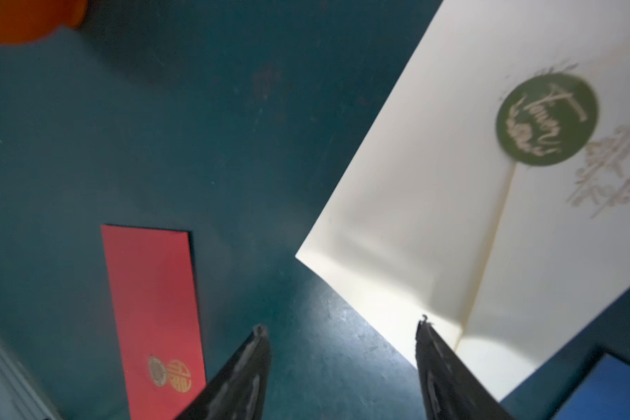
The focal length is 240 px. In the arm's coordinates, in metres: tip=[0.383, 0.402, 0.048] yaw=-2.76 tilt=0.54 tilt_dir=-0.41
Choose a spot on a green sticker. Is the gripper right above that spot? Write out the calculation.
Green sticker: pixel (546, 120)
Where the gripper would land: (359, 307)
Offset right in the picture ≈ 0.070 m
Offset up in the picture ≈ 0.080 m
Picture right, in the arm's axes = (cos(yaw), sin(yaw)) = (cos(-2.76), sin(-2.76)) = (-0.928, -0.372)
Picture up, in the arm's axes = (-sin(yaw), cos(yaw)) = (0.372, -0.928)
Move = offset right · picture right + offset up · picture up = 0.070 · (-0.928, -0.372) + 0.080 · (0.372, -0.928) = (-0.035, -0.100) m
Goal = tip + move = (0.383, 0.402) + (-0.035, -0.100) = (0.348, 0.302) m
Length of the move = √((-0.035)² + (-0.100)²) = 0.106 m
Lined up (within 0.02 m)? 0.106 ≥ 0.02, so no
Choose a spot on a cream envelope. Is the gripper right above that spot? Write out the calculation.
Cream envelope: pixel (450, 218)
Where the gripper would land: (359, 307)
Offset right in the picture ≈ 0.041 m
Offset up in the picture ≈ 0.045 m
Picture right, in the arm's axes = (cos(yaw), sin(yaw)) = (cos(-2.76), sin(-2.76)) = (-0.928, -0.372)
Picture up, in the arm's axes = (-sin(yaw), cos(yaw)) = (0.372, -0.928)
Move = offset right · picture right + offset up · picture up = 0.041 · (-0.928, -0.372) + 0.045 · (0.372, -0.928) = (-0.021, -0.057) m
Goal = tip + move = (0.383, 0.402) + (-0.021, -0.057) = (0.362, 0.345) m
Length of the move = √((-0.021)² + (-0.057)²) = 0.061 m
Lined up (within 0.02 m)? 0.061 ≥ 0.02, so no
